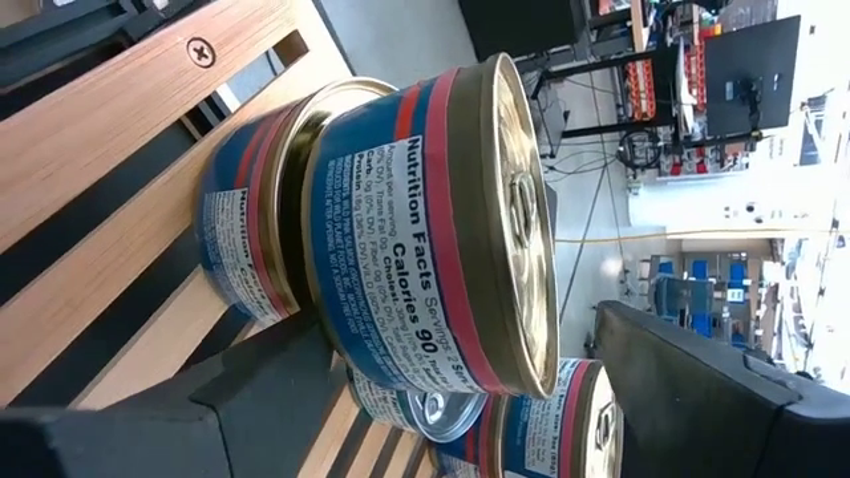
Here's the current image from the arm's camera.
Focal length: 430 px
> What's the spacing between the jaw tips and the can at column 426, row 218? Give it in m. Roughly is fine.
0.04
> Which way is the blue-and-red labelled tin at column 555, row 438, left or right of the gripper jaws?
right
> Forward distance along the gripper's pointing direction, fingertips to the blue-and-red labelled tin at column 555, row 438? Give it in m. Roughly is fine.
0.06
